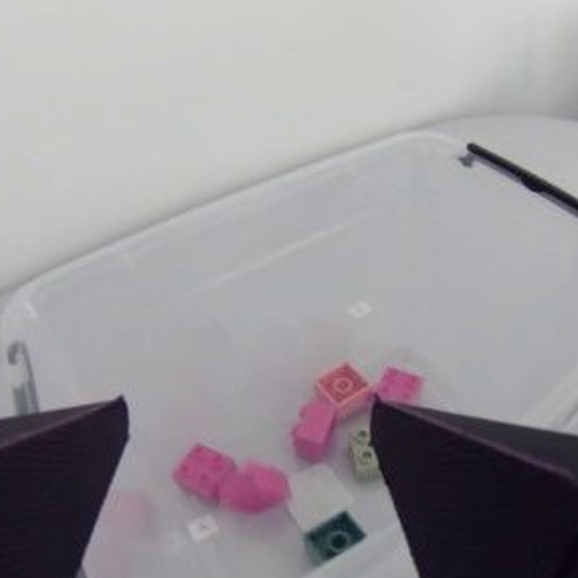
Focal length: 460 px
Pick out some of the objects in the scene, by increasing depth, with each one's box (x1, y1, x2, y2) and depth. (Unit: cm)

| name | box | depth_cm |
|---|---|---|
| pink toy block | [218, 461, 289, 513] | 26.8 |
| pink toy block | [172, 443, 236, 501] | 29.0 |
| pink toy block | [291, 398, 338, 461] | 29.4 |
| pink toy block | [374, 368, 424, 402] | 31.5 |
| pink toy block | [315, 362, 370, 420] | 32.7 |

